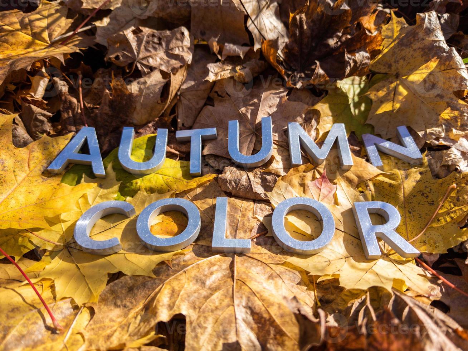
width of the silver metallic letter near x=380, y=229?
1.2 inches
What's the z-distance of the twig near x=437, y=211 from the camera?
9.6 inches
Quick one: is the letter o near x=299, y=244 under 0.7 inches wide?
Nope
What is the distance between the camera and the word autumn in metal letters near x=222, y=203?
10.0 inches
What's the camera depth reading for the silver metallic letter near x=380, y=229?
9.4 inches
Longest side of the word autumn in metal letters near x=222, y=203 — how long?
9.9 inches
